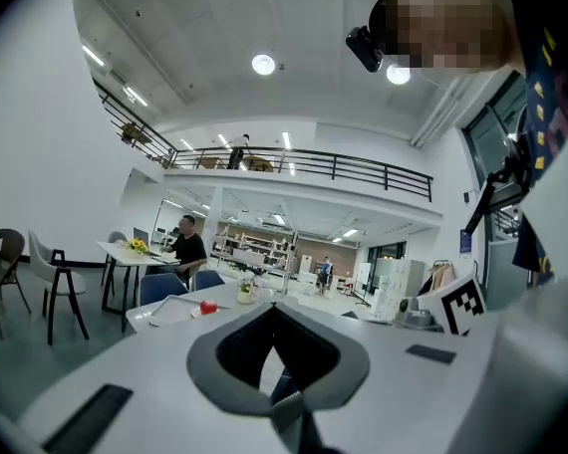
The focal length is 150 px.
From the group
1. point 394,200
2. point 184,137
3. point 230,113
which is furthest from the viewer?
point 184,137

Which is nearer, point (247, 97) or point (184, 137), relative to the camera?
point (247, 97)

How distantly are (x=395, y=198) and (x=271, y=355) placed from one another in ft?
11.900

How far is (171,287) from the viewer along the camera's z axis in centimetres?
77.7

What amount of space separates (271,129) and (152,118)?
536.6 cm

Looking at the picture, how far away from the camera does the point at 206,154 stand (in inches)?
165.61

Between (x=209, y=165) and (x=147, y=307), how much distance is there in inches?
177.91

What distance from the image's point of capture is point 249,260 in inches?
122.90

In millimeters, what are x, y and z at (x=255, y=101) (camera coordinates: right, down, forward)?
(-807, -3920, 3874)

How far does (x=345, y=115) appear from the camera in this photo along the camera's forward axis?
359.3 centimetres

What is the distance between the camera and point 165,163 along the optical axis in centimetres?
404.7

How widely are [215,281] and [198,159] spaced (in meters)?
4.414

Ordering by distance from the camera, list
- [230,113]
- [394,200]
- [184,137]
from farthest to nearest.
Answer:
[184,137]
[230,113]
[394,200]

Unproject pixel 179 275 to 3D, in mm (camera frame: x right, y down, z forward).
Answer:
(-1360, 628, 1656)

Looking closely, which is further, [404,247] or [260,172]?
[404,247]

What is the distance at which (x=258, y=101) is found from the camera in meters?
3.864

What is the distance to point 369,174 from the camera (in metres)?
3.323

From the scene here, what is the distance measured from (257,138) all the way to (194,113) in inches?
104.92

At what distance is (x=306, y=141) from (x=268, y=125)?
158.4cm

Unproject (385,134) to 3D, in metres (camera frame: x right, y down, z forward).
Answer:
(2.920, -2.655, 3.581)

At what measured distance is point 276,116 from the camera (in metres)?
3.919

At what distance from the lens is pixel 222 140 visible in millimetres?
6031
